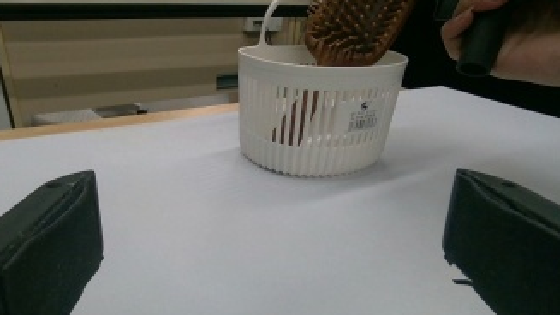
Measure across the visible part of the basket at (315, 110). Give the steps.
True size ≈ 14.6 cm
Opposite edges: (238, 65), (393, 107)
Size in the image = sqrt((393 - 238)^2 + (107 - 65)^2) = 161 px
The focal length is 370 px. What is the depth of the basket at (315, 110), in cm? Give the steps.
Depth = focal length * true size / size in the image = 370 * 14.6 / 161 = 33.6 cm
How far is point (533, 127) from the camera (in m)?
0.48
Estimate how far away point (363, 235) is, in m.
0.27
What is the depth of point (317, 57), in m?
0.36
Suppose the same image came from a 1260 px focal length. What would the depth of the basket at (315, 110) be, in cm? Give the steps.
Depth = focal length * true size / size in the image = 1260 * 14.6 / 161 = 114.3 cm
